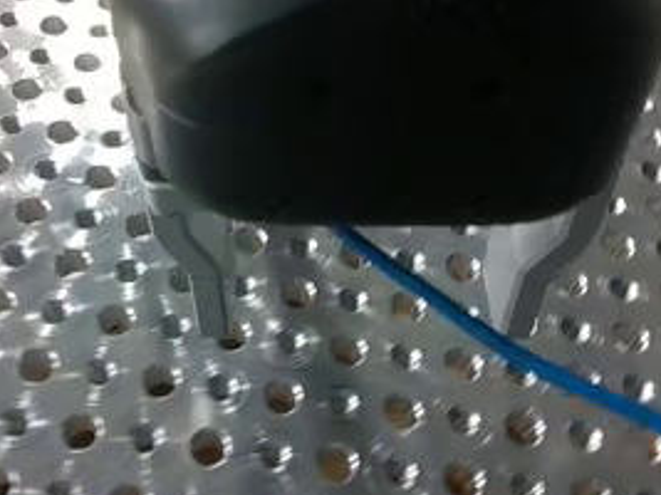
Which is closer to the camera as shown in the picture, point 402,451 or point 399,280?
point 402,451

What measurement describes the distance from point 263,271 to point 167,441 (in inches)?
1.98

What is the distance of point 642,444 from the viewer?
6.92 inches

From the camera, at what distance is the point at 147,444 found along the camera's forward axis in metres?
0.164

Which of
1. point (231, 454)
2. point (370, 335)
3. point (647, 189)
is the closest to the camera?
point (231, 454)

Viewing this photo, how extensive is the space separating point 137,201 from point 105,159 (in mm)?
18

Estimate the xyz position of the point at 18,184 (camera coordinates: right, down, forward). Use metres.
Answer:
(-0.083, -0.017, 0.200)

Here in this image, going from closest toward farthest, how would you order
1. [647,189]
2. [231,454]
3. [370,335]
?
1. [231,454]
2. [370,335]
3. [647,189]

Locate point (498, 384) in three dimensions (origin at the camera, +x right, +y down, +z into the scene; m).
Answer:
(0.040, 0.033, 0.181)

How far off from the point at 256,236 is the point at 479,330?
0.062 meters

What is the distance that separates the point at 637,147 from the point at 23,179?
177mm

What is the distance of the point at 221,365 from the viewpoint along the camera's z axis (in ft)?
0.579

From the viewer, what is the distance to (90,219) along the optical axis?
0.645 feet

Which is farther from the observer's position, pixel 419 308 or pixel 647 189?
pixel 647 189

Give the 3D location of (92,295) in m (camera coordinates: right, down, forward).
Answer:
(-0.058, 0.012, 0.183)

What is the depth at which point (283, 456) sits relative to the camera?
0.165 metres

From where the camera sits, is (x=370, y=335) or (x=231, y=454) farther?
(x=370, y=335)

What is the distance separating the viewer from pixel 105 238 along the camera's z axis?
0.193 metres

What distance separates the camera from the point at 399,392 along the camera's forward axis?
0.177 meters

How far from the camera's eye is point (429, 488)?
164mm

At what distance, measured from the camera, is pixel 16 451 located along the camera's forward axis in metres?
0.160

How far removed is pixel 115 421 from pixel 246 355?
3.3cm
